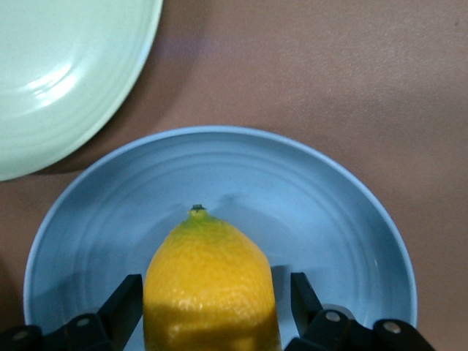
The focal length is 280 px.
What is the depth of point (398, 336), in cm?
9.4
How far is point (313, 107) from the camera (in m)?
0.145
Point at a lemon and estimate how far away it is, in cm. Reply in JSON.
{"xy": [208, 284], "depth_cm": 10.2}
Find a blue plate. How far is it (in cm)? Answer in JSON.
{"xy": [306, 197], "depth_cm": 14.2}
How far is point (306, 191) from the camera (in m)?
0.141
